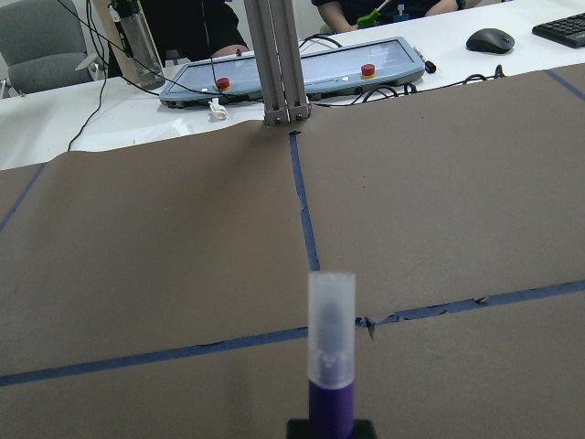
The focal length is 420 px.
Query: The point at x=507, y=163 is how far from the camera in cm?
Result: roughly 49.2 centimeters
Query: which of the point at x=44, y=257 and the point at x=73, y=348 does the camera see from farther away
Result: the point at x=44, y=257
Query: Please estimate how far the point at x=355, y=325 lies from the point at x=44, y=257. Answer in cm.
Result: roughly 37.4 centimeters
Query: distance camera the point at x=430, y=350
Answer in cm.
Result: roughly 32.7 centimeters
Query: Please tell me the depth of the point at x=477, y=407 as seen from the camera. Answer in cm.
Result: roughly 28.9 centimeters
Query: Am I right that the point at x=101, y=273 is closer to the camera than the point at x=355, y=325, or not? (yes/no)
Result: no
